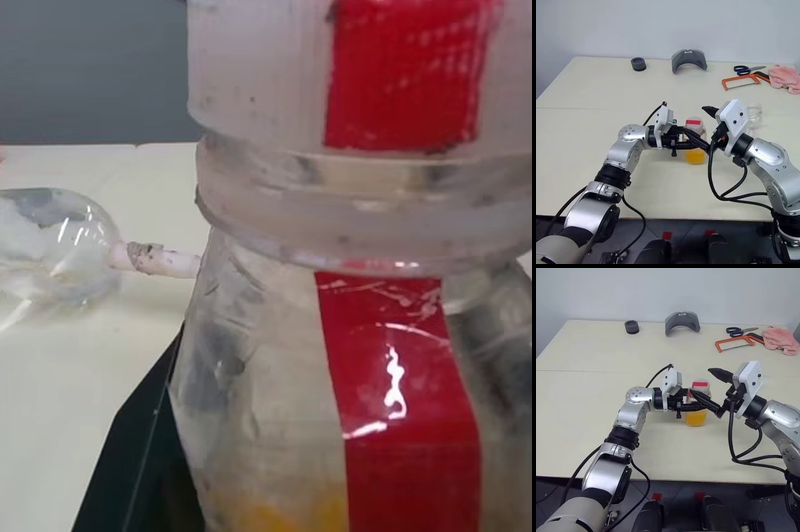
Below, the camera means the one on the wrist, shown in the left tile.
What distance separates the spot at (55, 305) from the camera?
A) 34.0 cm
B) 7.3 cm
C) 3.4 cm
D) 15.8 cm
A)
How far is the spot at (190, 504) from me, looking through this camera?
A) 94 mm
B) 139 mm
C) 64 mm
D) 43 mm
C)
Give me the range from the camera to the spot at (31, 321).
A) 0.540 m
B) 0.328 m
B)
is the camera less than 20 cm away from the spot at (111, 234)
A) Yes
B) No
B)
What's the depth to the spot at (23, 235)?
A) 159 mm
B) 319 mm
B)
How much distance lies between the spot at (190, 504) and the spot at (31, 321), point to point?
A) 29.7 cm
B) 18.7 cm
A)
